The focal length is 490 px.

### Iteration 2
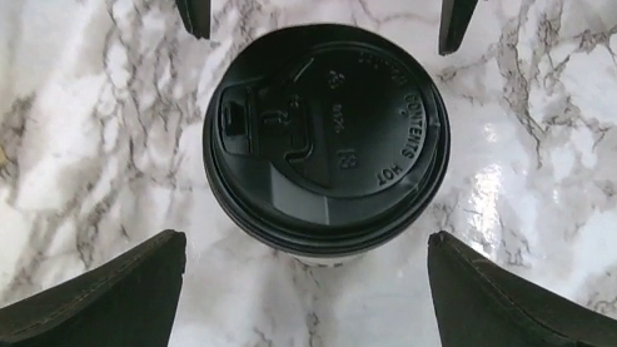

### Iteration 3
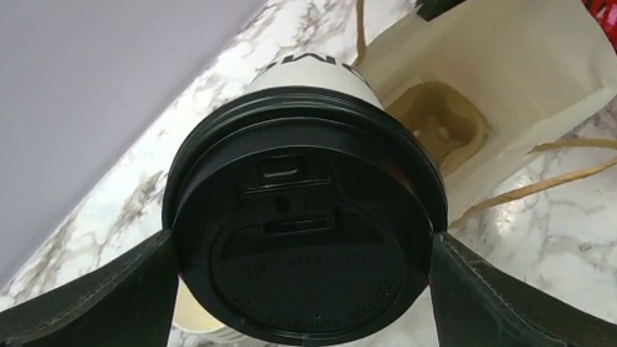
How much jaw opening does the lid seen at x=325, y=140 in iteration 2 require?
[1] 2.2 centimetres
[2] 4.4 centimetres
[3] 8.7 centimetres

[3]

